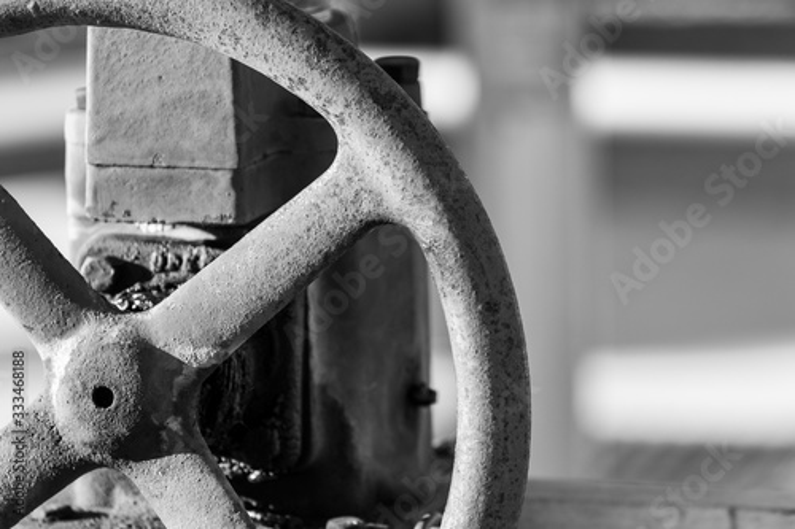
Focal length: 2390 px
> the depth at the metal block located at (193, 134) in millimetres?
1188 mm
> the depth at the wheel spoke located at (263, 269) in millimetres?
1089 mm
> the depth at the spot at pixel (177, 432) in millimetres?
1103 mm
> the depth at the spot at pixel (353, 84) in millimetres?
1058 mm
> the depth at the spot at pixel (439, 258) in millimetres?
1056 mm
